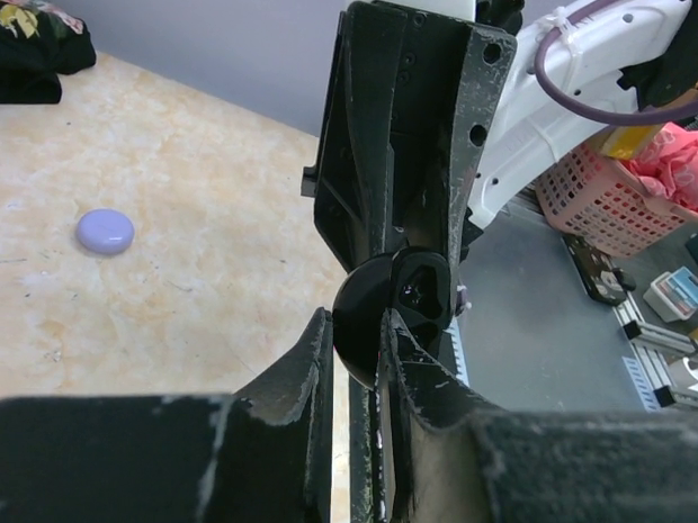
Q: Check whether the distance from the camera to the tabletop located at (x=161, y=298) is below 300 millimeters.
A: No.
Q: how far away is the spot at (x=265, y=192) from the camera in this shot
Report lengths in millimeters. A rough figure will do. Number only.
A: 587
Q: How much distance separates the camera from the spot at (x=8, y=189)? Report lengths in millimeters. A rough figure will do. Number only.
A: 429
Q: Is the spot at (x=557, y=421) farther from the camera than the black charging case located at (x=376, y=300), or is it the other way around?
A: black charging case located at (x=376, y=300)
